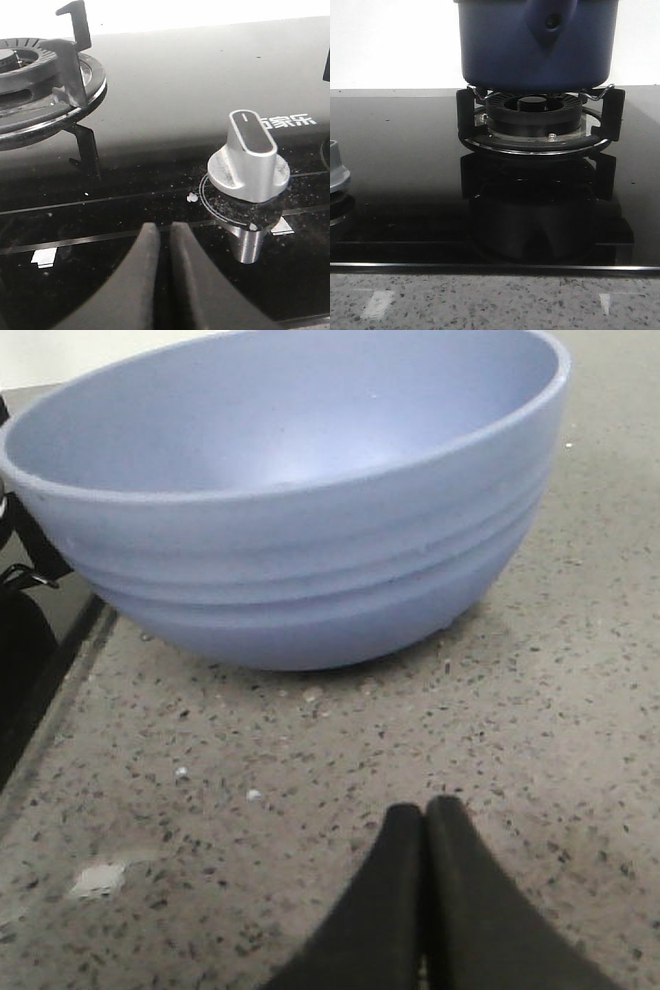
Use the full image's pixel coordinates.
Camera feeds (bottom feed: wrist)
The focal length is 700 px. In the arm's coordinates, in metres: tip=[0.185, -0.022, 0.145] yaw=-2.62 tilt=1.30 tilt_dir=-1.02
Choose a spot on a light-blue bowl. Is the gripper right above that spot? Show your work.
Light-blue bowl: pixel (300, 490)
Spot straight below the gripper: (451, 959)
Offset right in the image ≈ -0.019 m
Offset up in the image ≈ 0.050 m
Image right, in the arm's axes = (cos(yaw), sin(yaw)) = (cos(-2.62), sin(-2.62)) = (-0.867, -0.498)
Image up, in the arm's axes = (-sin(yaw), cos(yaw)) = (0.498, -0.867)
Move = offset right × image right + offset up × image up = -0.019 × (-0.867, -0.498) + 0.050 × (0.498, -0.867) = (0.041, -0.034) m
New position = tip + move = (0.185, -0.022) + (0.041, -0.034) = (0.226, -0.056) m
Distance to move = √(0.041² + (-0.034)²) = 0.053 m
Lined up (within 0.02 m)? 0.053 ≥ 0.02, so no
